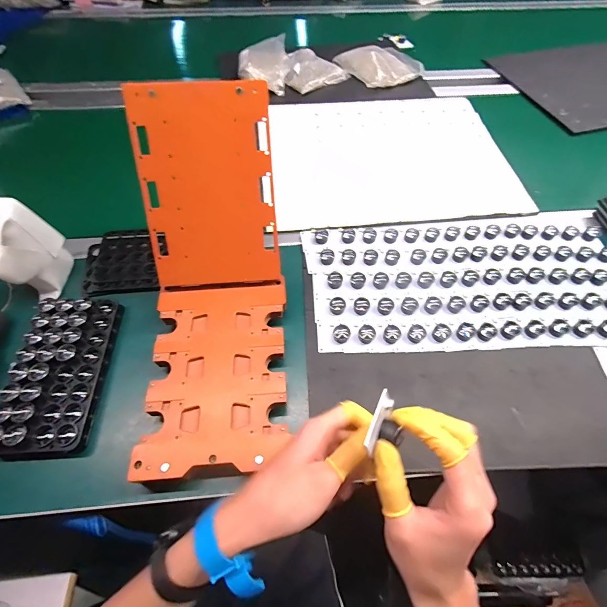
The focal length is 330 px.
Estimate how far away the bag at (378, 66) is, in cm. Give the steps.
Edges: (334, 62), (421, 62)
Real span ≈ 21.5 cm
Apparent span = 421 − 334 = 87 px
Depth = focal length × real span ÷ apparent span = 330 × 21.5 ÷ 87 = 81.6 cm
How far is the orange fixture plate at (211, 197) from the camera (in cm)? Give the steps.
Edges: (200, 80), (200, 286)
Real span ≈ 25.9 cm
Apparent span = 286 − 80 = 206 px
Depth = focal length × real span ÷ apparent span = 330 × 25.9 ÷ 206 = 41.5 cm
